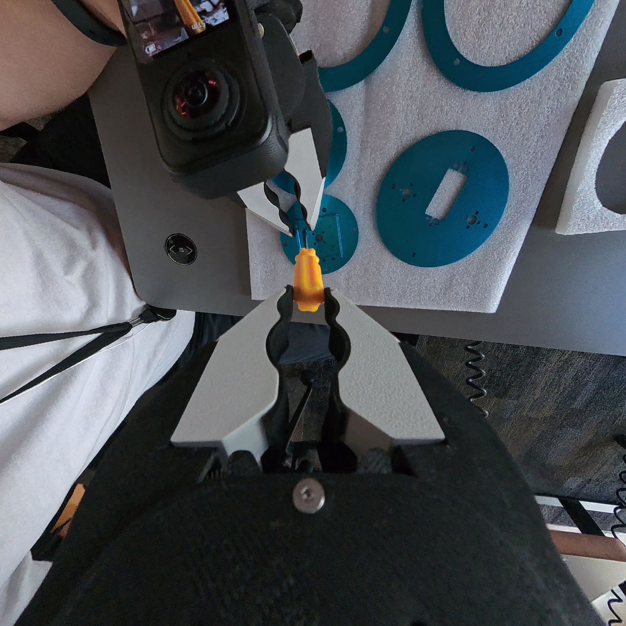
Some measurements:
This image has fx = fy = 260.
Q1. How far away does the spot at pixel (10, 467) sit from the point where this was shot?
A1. 20.8 centimeters

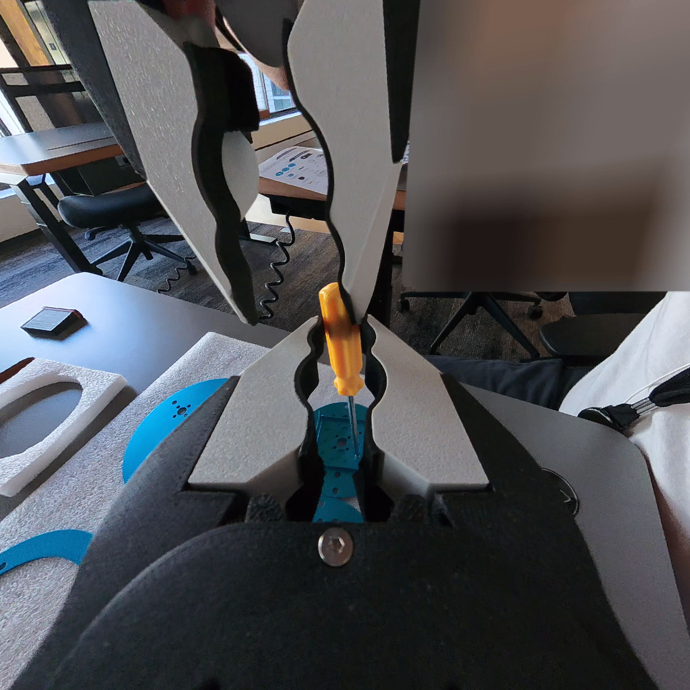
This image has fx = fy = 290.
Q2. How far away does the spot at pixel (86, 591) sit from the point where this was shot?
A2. 4.9 centimeters

